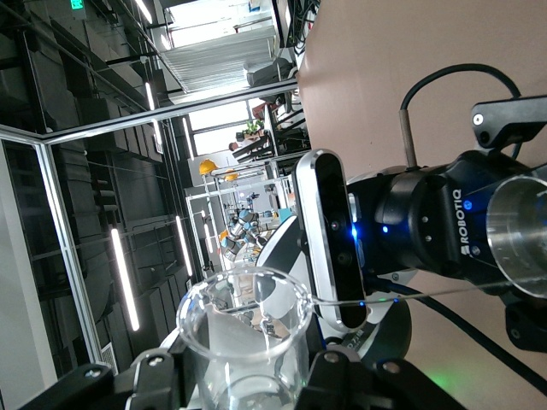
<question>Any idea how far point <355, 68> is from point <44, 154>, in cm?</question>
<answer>About 131.6 cm</answer>
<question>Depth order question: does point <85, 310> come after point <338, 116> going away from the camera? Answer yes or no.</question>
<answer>Yes</answer>
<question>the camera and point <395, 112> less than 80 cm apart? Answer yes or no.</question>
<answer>Yes</answer>
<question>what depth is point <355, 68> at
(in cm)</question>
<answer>About 71.8 cm</answer>
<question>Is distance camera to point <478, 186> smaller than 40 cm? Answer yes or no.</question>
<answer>Yes</answer>
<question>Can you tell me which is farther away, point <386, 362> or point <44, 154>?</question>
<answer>Point <44, 154></answer>
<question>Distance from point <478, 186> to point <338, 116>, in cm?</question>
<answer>About 79.5 cm</answer>
